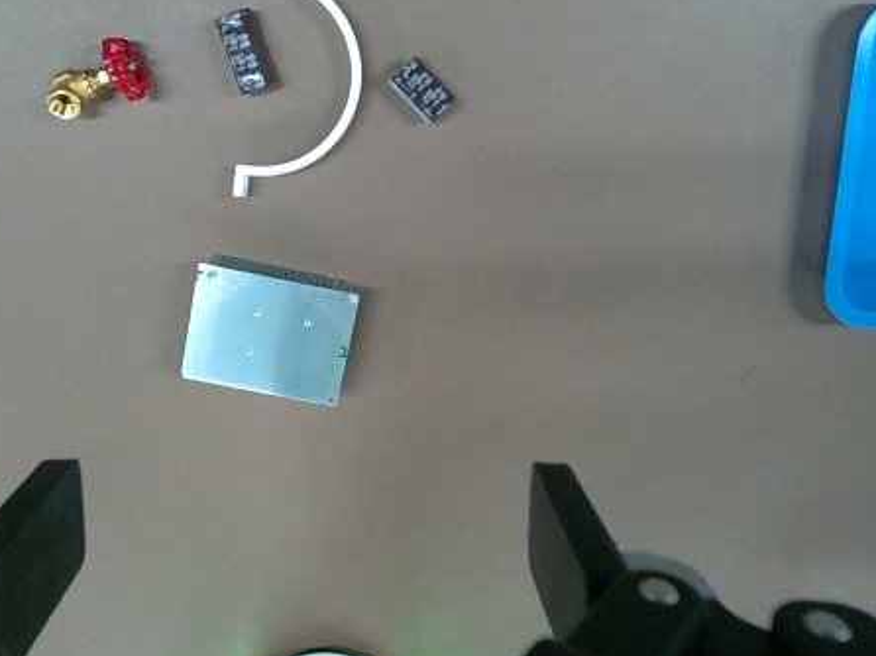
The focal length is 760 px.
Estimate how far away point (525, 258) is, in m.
0.639
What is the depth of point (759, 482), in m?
0.676
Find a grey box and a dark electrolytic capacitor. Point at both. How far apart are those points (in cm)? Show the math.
Grey box: at (272, 327), depth: about 61.0 cm
Dark electrolytic capacitor: at (240, 26), depth: about 57.9 cm
Difference in the image plane: about 23.4 cm
Depth difference = 61.0 - 57.9 = 3.1 cm
Distance = sqrt(difference in the image plane^2 + depth difference^2) = sqrt(23.4^2 + 3.1^2) = 23.6 cm
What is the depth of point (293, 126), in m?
0.619
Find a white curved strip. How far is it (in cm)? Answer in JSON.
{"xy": [244, 173], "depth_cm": 60.6}
